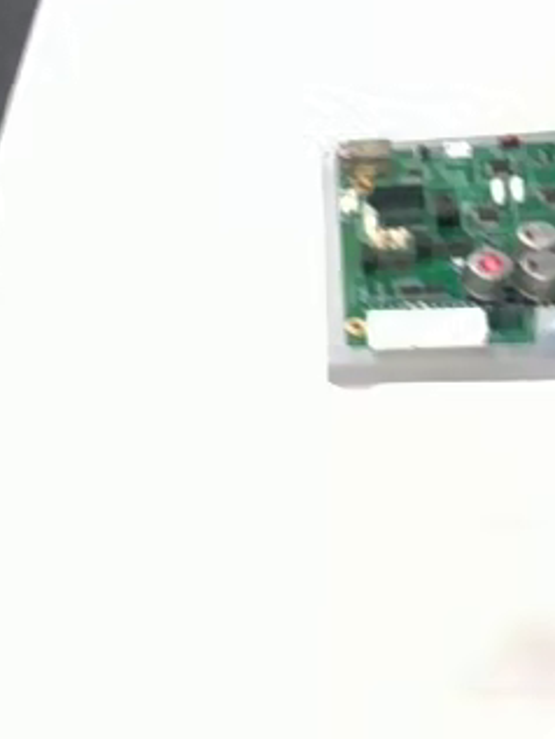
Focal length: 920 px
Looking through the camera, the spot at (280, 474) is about 57.4 cm away.
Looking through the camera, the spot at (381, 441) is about 58.9 cm away.
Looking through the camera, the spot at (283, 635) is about 50.3 cm away.
